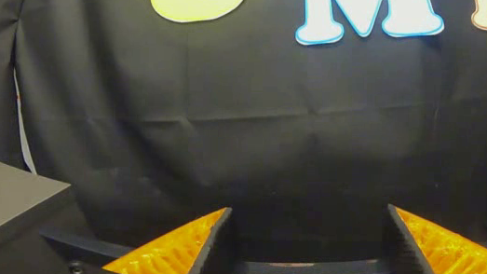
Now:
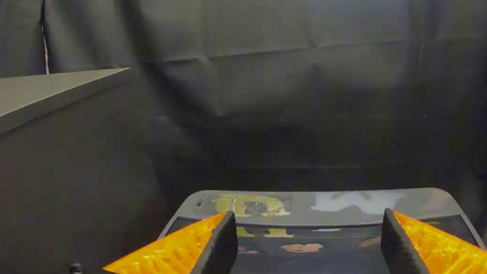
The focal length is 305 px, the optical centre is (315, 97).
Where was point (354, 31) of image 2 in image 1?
[359, 92]
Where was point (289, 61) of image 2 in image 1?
[283, 126]
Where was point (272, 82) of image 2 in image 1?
[264, 150]
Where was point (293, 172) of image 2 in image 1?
[289, 244]
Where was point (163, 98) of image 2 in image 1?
[143, 160]
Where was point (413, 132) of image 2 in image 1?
[423, 201]
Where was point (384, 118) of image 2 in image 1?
[391, 189]
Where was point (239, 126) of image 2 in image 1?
[228, 196]
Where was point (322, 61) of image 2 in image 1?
[322, 128]
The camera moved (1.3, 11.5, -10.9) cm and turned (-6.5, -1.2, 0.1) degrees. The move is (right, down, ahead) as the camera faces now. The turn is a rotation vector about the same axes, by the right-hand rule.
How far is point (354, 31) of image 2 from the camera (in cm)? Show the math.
Match in image 1: (359, 92)
Lens distortion: too large to triangulate
Depth by eye ≈ 81.4 cm
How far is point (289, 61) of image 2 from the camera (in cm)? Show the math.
Match in image 1: (283, 126)
Lens distortion: too large to triangulate
Depth by eye ≈ 83.7 cm
